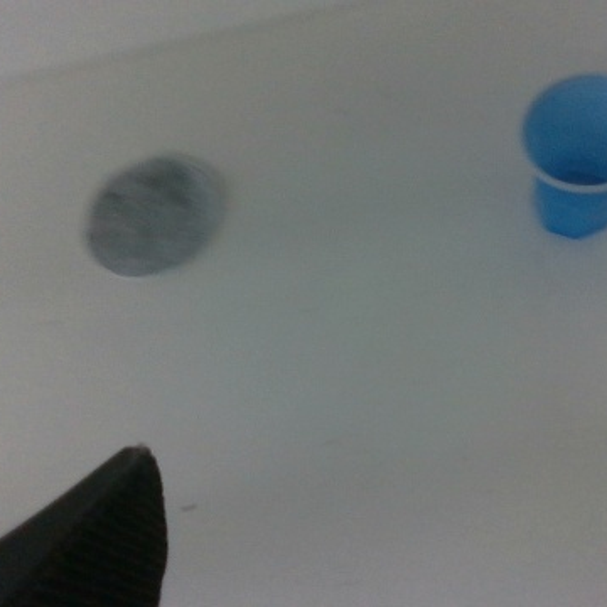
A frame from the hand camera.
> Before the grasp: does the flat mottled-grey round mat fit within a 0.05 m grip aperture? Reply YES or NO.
NO.
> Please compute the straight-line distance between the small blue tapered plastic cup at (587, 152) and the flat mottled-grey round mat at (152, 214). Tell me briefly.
~0.285 m
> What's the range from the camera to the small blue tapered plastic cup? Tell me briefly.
I'd say 0.439 m.
